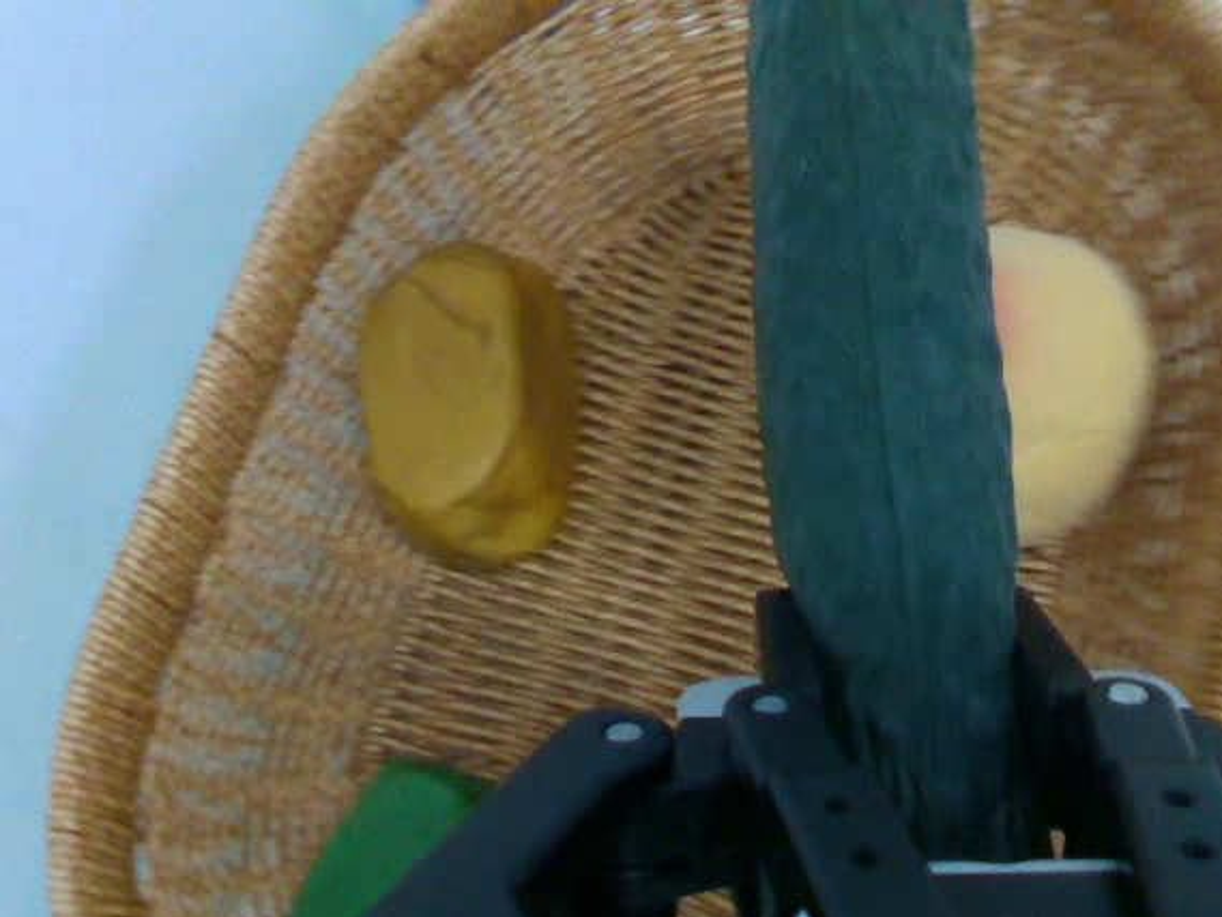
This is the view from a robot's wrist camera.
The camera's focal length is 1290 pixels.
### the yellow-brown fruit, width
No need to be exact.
Just about 2 inches.

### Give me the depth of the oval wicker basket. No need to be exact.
It's 13 inches away.

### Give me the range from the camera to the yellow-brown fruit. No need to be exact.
13 inches from the camera.

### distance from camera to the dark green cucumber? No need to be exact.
The depth is 7 inches.

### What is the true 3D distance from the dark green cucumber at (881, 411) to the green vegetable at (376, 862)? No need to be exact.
Around 7 inches.

